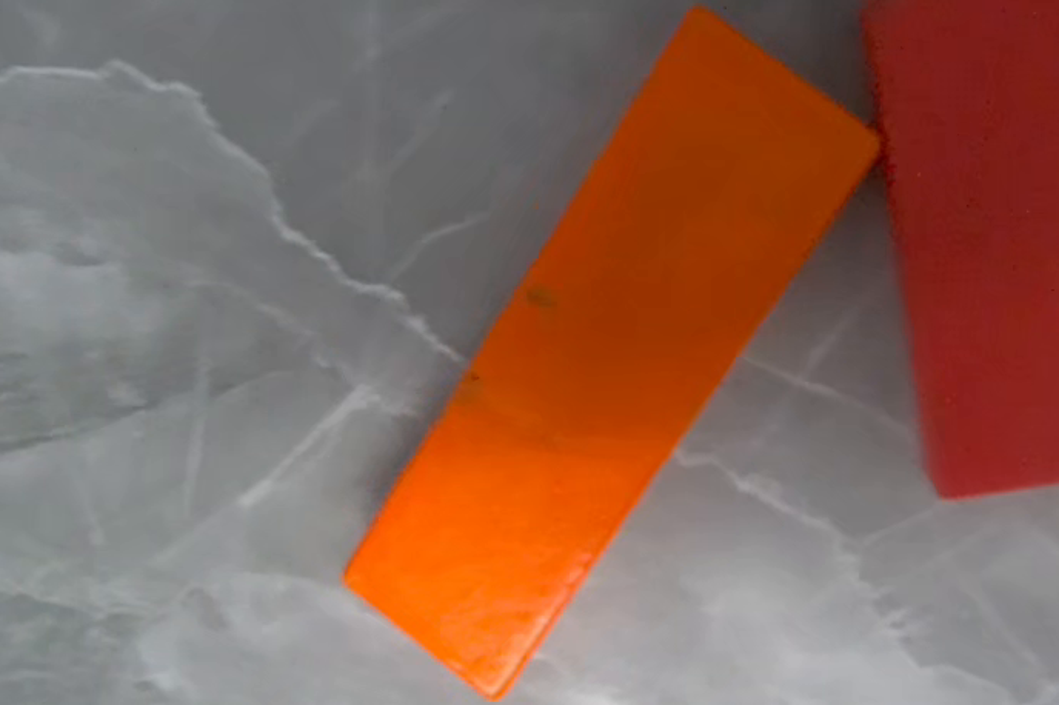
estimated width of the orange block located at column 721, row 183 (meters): 0.03
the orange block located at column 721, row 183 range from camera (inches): 5
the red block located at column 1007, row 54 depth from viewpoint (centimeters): 12
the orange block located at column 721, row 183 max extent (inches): 3
